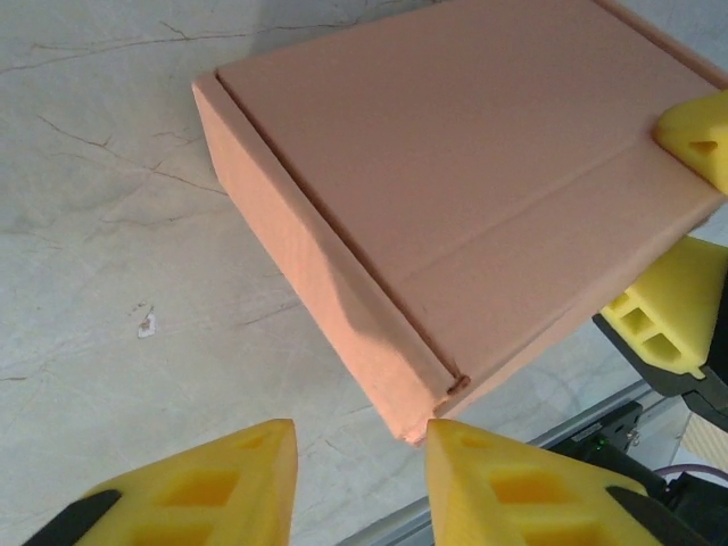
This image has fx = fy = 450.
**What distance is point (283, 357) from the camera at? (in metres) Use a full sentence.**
The range from the camera to point (283, 357) is 0.190 metres.

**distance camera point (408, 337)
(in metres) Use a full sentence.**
The camera sees point (408, 337) at a depth of 0.088 metres.

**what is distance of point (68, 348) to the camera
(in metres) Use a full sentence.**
The camera sees point (68, 348) at a depth of 0.141 metres.

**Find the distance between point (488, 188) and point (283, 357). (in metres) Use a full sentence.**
The direct distance between point (488, 188) and point (283, 357) works out to 0.118 metres.

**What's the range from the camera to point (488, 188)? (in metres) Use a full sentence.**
Measured from the camera, point (488, 188) is 0.107 metres away.

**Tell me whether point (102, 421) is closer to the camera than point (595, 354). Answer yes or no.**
yes

